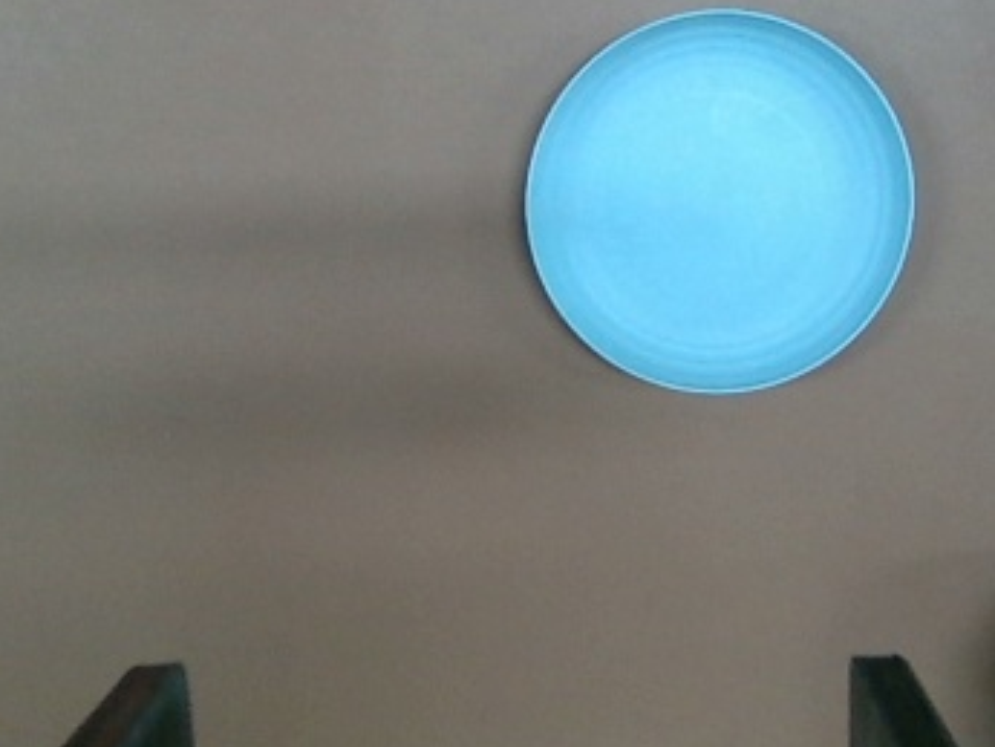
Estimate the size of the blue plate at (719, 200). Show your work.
Physical size ≈ 20.2 cm
Edges: (526, 201), (915, 201)
Apparent size = 915 - 526 = 389 px
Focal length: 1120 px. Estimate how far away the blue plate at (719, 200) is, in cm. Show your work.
Depth = focal length × physical size / apparent size = 1120 × 20.2 / 389 = 58.2 cm
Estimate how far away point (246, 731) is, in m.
0.654
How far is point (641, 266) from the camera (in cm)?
59.3
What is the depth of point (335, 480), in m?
0.625
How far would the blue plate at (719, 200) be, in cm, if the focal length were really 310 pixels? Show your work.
Depth = focal length × physical size / apparent size = 310 × 20.2 / 389 = 16.1 cm
